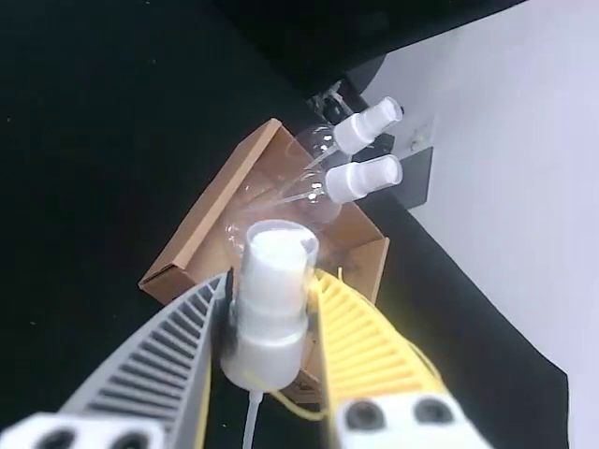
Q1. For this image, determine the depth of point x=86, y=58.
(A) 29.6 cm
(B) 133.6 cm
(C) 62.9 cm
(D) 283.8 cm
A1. (A) 29.6 cm

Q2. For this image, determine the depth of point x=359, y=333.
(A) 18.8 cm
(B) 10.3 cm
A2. (B) 10.3 cm

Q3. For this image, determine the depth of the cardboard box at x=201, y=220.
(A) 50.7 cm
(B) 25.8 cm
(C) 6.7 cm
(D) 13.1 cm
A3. (B) 25.8 cm

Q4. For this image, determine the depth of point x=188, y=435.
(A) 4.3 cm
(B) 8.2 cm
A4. (B) 8.2 cm

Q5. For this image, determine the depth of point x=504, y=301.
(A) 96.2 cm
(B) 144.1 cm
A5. (A) 96.2 cm

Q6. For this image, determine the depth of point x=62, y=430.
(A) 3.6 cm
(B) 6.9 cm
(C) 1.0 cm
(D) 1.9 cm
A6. (B) 6.9 cm

